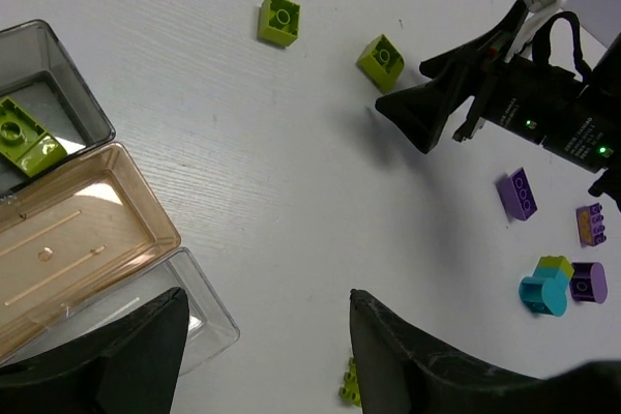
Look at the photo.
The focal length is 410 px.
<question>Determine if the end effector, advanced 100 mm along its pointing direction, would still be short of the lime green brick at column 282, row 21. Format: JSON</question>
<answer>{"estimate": true}</answer>
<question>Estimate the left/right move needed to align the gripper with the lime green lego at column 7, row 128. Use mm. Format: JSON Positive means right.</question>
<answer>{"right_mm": -183}</answer>
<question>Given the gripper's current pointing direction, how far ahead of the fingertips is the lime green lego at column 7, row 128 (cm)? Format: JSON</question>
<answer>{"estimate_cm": 15.5}</answer>
